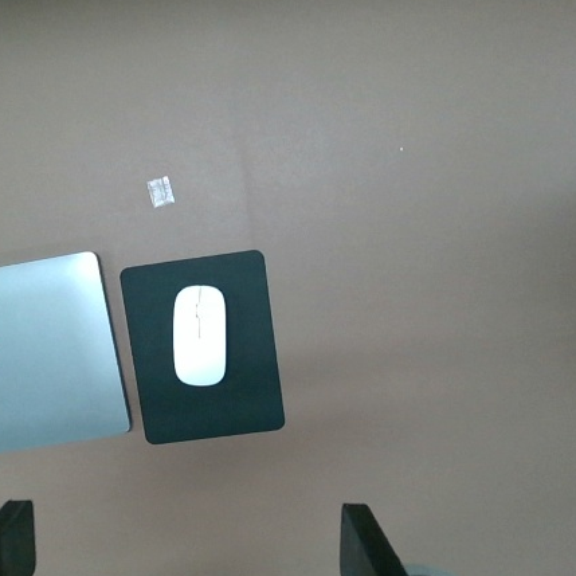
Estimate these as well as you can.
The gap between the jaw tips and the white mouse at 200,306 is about 42 centimeters.
